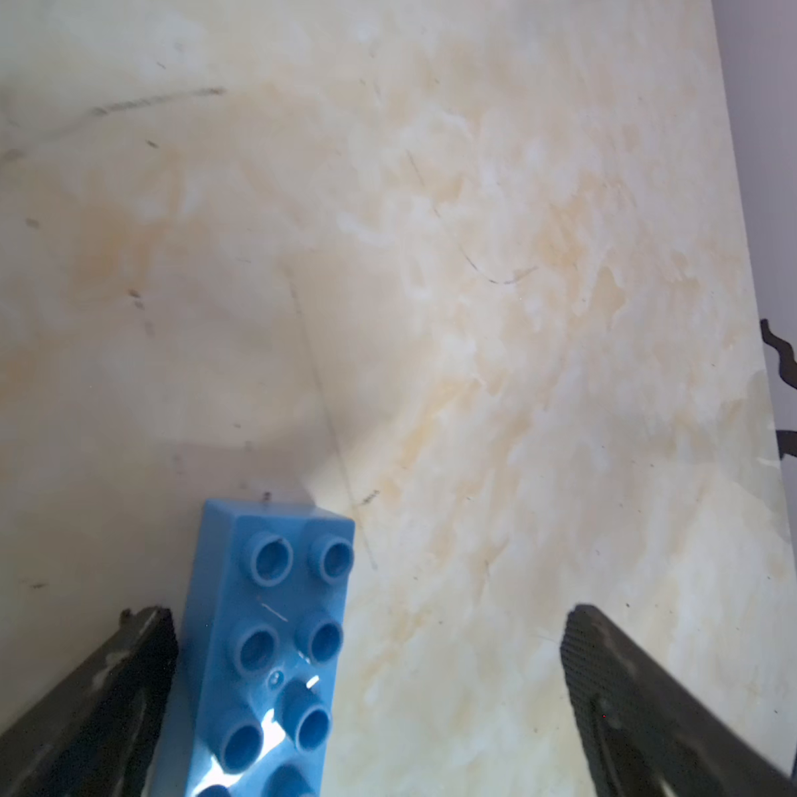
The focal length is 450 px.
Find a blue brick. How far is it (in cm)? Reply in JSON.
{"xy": [262, 632], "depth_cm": 9.0}
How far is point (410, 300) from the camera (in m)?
0.15
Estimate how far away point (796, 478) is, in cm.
50.2
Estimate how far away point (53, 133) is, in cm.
8.8
